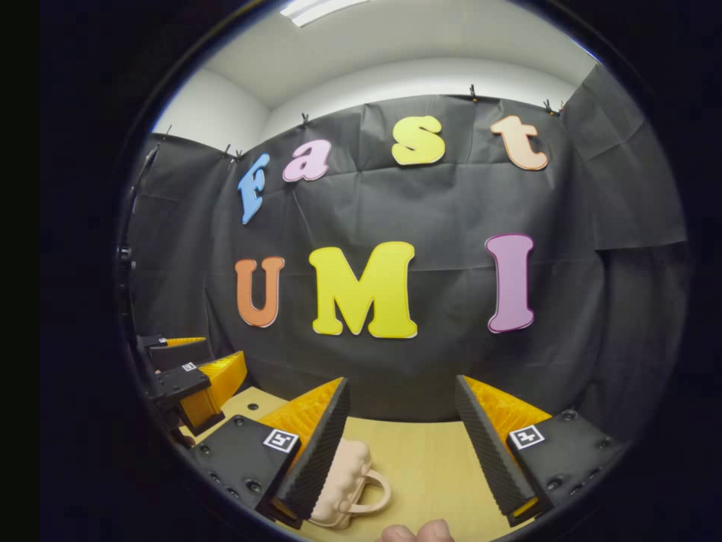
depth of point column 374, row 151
0.752 m

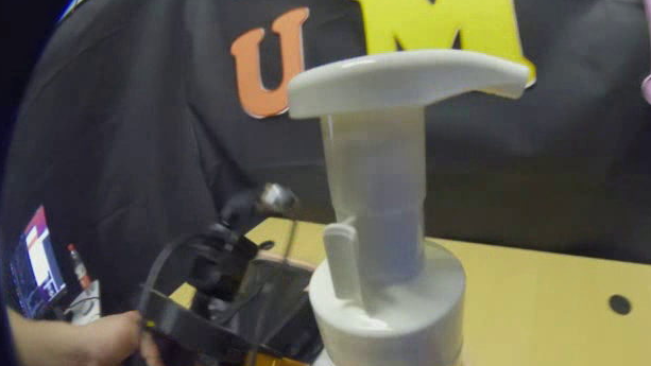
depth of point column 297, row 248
0.844 m

